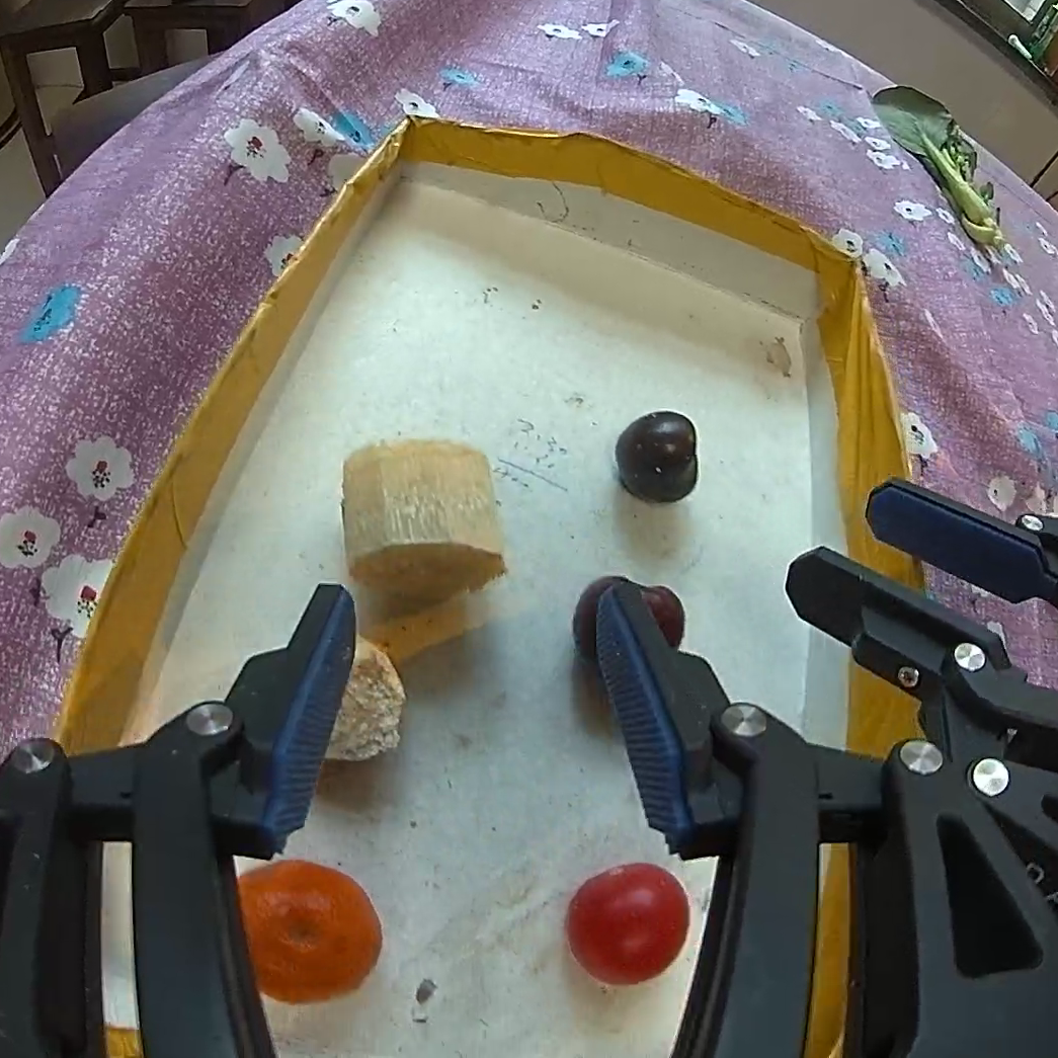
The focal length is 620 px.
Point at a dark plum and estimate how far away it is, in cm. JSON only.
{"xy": [656, 455], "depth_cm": 16.9}
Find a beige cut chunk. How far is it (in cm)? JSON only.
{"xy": [423, 517], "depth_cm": 13.6}
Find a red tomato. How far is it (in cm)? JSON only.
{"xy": [626, 922], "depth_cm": 10.4}
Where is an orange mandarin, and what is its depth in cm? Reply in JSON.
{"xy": [307, 943], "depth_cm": 9.1}
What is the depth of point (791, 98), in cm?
36.5
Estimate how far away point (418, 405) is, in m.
0.186
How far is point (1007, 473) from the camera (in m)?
0.220
